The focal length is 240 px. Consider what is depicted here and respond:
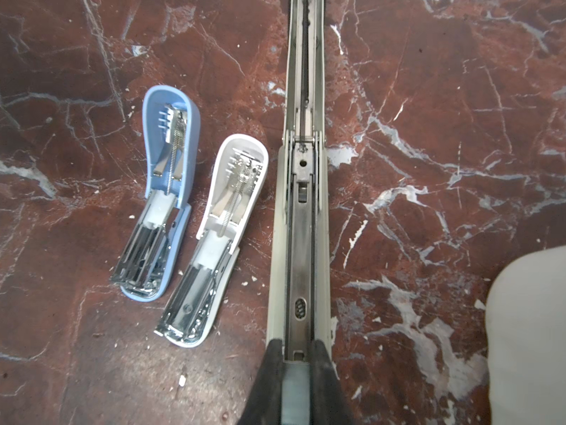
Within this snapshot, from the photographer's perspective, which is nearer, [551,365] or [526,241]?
[551,365]

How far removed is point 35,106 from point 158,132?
0.405ft

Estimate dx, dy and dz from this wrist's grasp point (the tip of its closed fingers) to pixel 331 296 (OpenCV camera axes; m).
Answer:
(0.026, -0.004, 0.047)

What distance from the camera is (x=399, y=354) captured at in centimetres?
13.2

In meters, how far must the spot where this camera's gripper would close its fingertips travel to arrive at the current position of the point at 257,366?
0.05

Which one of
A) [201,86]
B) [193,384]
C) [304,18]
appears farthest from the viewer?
[201,86]

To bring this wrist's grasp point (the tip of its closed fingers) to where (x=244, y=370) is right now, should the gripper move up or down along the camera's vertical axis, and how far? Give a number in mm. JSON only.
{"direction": "down", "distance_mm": 32}

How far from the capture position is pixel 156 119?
0.444 feet

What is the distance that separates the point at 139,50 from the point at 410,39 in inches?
8.19

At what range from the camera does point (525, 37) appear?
0.17 metres

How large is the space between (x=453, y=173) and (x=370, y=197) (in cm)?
5.8

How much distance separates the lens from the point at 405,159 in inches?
6.21

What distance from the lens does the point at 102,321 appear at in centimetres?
14.6

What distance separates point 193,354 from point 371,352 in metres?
0.10

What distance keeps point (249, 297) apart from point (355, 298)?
2.50 inches

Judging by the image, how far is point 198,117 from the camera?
136 millimetres

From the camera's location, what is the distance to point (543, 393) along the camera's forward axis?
0.09 metres

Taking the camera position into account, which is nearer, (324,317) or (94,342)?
(324,317)

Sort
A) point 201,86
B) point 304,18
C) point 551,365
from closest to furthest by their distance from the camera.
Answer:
point 551,365, point 304,18, point 201,86

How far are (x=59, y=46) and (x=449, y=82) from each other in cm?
29.8

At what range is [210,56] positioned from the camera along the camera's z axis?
7.31 inches

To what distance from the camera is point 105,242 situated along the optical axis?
0.16 meters

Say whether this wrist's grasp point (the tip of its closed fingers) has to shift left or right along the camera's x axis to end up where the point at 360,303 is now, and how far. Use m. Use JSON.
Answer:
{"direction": "right", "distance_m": 0.043}

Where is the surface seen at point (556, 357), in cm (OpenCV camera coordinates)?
(9.9, 4.9, 8.2)

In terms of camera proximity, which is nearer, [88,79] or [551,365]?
[551,365]

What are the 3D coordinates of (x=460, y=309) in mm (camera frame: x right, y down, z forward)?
(104, 53, 135)

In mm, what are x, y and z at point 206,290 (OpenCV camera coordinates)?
(-41, 40, 131)
